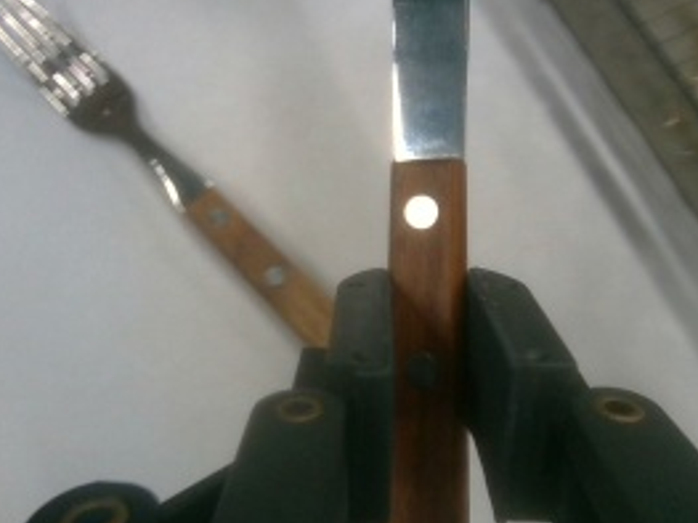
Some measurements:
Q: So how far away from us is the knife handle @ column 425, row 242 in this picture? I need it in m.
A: 0.087
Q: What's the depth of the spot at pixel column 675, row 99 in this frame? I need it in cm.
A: 17.1
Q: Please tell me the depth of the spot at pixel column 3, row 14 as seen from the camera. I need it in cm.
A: 22.6
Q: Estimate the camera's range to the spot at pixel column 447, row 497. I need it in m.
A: 0.082
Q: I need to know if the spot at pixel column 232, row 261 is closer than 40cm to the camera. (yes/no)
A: Yes.
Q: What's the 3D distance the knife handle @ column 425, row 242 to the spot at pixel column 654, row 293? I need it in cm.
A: 12.9
